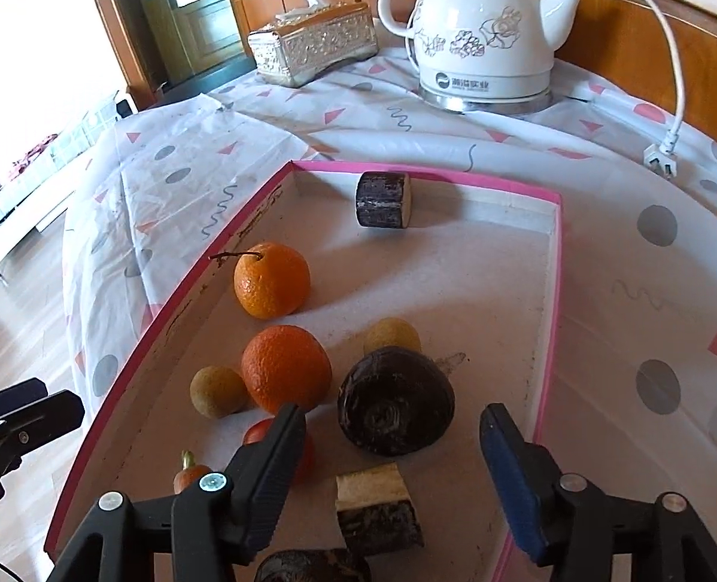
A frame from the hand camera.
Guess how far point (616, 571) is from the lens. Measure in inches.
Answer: 3.4 in.
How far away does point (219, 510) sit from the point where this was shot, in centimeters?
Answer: 6.6 cm.
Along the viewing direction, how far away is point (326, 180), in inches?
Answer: 9.8 in.
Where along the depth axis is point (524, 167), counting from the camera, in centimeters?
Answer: 23.1 cm.
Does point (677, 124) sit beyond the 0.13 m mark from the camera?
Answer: Yes.
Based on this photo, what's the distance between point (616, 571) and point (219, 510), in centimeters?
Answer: 15.0 cm.
